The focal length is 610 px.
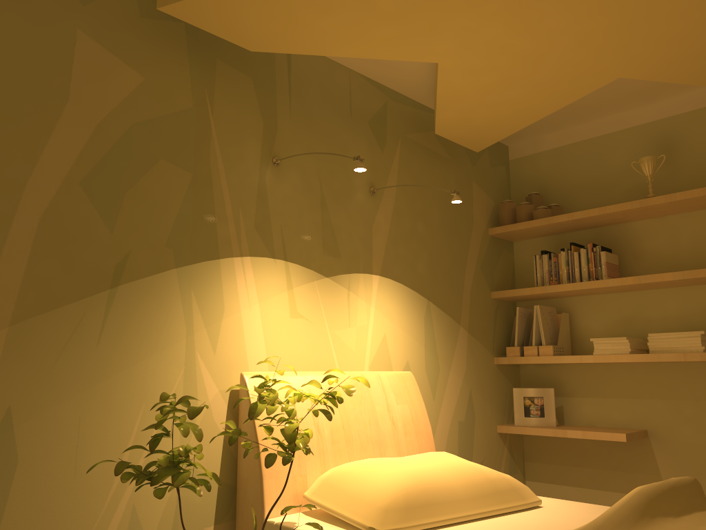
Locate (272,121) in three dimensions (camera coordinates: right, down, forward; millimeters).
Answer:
(-351, -629, 2675)

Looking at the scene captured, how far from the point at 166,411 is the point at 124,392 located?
0.48 m

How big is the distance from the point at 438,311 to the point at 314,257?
36.7 inches

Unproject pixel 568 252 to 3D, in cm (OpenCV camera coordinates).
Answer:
(124, -7, 353)

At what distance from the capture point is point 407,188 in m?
3.31

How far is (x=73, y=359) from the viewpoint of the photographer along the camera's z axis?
76.7 inches

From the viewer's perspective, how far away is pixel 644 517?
1.86 meters

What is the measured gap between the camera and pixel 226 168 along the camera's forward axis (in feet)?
8.09

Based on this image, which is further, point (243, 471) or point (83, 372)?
point (243, 471)

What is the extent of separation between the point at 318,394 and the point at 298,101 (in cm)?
132

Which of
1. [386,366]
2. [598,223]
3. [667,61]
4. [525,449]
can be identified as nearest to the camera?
[667,61]

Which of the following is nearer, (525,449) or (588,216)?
(588,216)

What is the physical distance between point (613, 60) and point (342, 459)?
6.49ft

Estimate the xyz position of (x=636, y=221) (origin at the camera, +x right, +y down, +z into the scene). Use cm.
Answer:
(162, -25, 350)

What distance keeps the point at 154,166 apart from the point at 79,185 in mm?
290

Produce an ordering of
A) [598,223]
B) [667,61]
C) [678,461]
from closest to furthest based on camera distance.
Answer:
[667,61], [678,461], [598,223]

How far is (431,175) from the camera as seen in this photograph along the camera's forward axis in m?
3.48

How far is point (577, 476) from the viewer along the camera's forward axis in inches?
140

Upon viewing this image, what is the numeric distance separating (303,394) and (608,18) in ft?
5.70

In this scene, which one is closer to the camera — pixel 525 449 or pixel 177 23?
pixel 177 23

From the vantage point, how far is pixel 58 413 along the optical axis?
1.90 meters

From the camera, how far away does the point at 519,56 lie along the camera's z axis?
2.49 metres

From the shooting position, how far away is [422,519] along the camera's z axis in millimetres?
1975
